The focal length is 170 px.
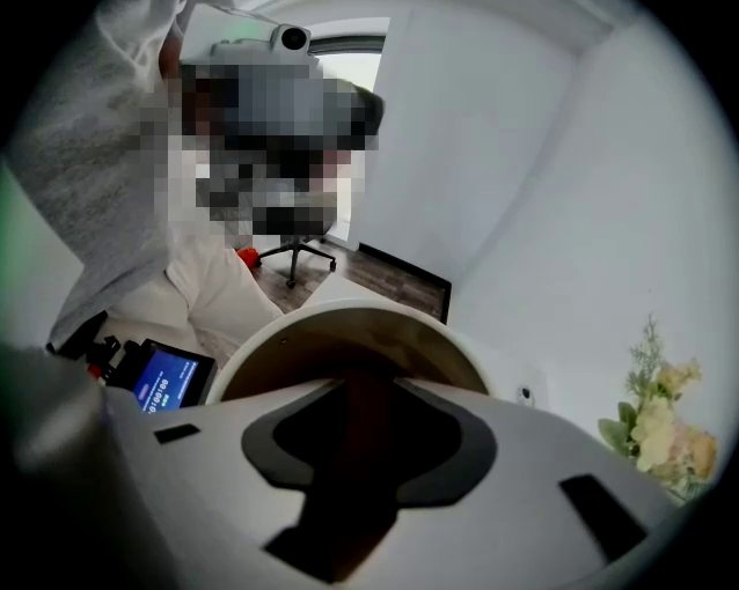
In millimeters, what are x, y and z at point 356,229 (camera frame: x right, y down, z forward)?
(-120, -588, 1508)

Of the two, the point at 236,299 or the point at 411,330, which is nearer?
the point at 411,330

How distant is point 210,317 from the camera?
288 millimetres

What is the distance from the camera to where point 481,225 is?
39.76 inches

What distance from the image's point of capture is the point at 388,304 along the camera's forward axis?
0.133 metres

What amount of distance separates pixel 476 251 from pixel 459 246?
0.133 m

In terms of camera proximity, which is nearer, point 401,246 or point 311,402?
point 311,402

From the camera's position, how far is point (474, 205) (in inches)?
37.48

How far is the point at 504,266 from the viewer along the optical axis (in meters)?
0.745

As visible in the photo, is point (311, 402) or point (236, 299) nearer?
point (311, 402)

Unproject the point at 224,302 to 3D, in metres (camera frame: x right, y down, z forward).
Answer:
(-0.299, 0.016, 0.299)

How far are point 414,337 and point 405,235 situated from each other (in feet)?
4.384

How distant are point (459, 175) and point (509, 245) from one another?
52.4 cm

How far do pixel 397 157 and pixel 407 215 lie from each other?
41.3 centimetres

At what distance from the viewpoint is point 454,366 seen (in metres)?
0.132

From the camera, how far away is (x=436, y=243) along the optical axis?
1.268 m

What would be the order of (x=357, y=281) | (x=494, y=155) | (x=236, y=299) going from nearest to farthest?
1. (x=236, y=299)
2. (x=494, y=155)
3. (x=357, y=281)

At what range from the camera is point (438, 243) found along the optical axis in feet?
4.130

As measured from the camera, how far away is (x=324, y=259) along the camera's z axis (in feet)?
4.933

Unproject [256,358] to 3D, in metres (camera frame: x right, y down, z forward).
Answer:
(-0.080, 0.045, 0.108)

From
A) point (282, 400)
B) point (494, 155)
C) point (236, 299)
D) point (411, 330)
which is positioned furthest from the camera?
point (494, 155)

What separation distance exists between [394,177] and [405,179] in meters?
0.084

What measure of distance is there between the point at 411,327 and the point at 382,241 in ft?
4.707
